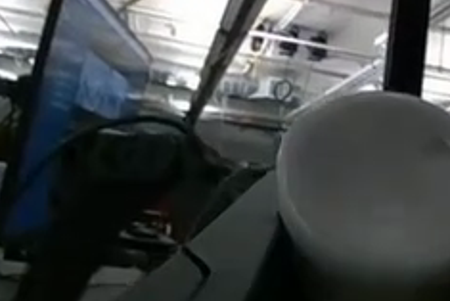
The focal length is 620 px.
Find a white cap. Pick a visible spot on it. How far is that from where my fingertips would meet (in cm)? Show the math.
Where the fingertips would meet: pixel (375, 195), depth ≈ 11.0 cm
White cap: pixel (382, 160), depth ≈ 8.7 cm
Forward = object depth - fingertip depth = 8.7 - 11.0 = -2.3 cm
Right of the fingertips ≈ -0.1 cm
Down from the fingertips ≈ -0.9 cm
Straight-line distance = √(forward² + right² + down²) = √((-2.3)² + (-0.1)² + (-0.9)²) = 2.5 cm
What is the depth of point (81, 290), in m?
0.525
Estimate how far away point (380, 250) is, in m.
0.080
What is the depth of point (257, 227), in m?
0.081
